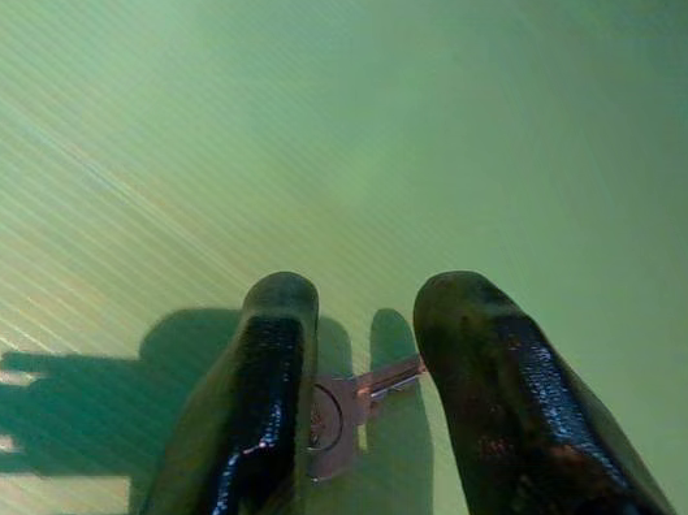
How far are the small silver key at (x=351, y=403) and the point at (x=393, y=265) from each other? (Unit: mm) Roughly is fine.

42

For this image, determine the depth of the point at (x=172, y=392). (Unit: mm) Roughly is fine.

107

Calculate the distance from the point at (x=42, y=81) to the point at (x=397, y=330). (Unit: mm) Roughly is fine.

102

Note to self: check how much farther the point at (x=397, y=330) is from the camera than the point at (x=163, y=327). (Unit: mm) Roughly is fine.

26

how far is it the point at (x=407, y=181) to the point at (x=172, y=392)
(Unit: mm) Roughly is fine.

91

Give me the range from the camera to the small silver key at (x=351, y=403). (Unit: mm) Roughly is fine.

119

